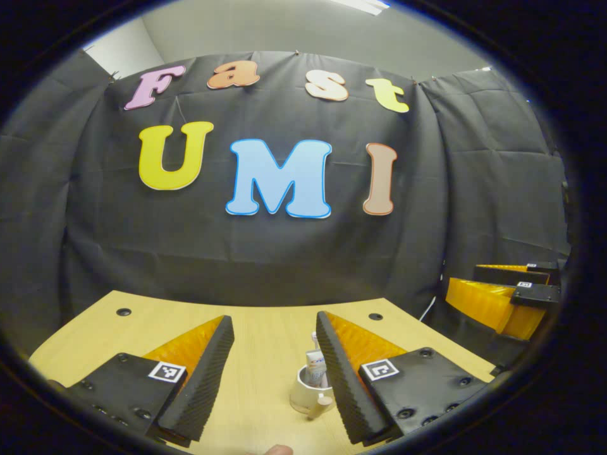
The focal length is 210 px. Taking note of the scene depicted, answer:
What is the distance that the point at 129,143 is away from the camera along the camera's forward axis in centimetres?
55.6

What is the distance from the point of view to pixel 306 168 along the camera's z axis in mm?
720

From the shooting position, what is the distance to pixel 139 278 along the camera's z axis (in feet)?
1.956

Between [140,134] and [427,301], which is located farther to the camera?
[427,301]

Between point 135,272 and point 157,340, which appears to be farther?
point 135,272

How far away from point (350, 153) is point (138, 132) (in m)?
0.922

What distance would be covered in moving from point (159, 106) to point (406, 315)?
1.469 meters

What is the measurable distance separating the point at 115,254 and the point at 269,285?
686 millimetres

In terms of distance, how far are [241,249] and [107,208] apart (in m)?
0.651

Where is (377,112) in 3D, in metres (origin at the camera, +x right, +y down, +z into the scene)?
(0.378, -0.623, 0.784)

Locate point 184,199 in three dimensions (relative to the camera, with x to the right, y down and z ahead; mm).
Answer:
(-427, -121, 636)

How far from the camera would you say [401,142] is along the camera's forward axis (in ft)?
2.632

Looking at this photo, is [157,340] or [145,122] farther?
[145,122]

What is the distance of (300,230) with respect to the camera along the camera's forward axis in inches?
28.64

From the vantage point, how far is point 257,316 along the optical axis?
0.632 metres

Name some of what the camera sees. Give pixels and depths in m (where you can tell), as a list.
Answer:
- pale wooden counter [262, 341]: 0.485 m
- handle [320, 404]
- white toothpaste tube [317, 368]

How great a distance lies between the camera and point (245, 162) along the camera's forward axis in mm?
674

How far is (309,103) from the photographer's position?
2.338 ft
